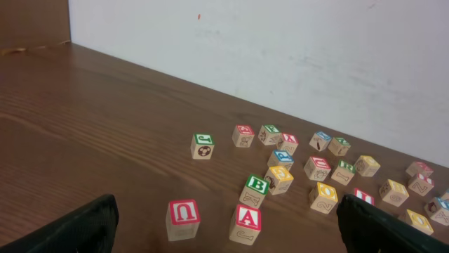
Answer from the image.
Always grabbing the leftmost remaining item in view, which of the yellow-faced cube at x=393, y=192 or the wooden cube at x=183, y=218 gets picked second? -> the yellow-faced cube
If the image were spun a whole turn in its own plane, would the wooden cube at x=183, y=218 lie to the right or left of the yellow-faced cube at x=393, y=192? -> left
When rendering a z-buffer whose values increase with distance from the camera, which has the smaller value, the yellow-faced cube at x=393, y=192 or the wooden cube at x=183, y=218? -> the wooden cube
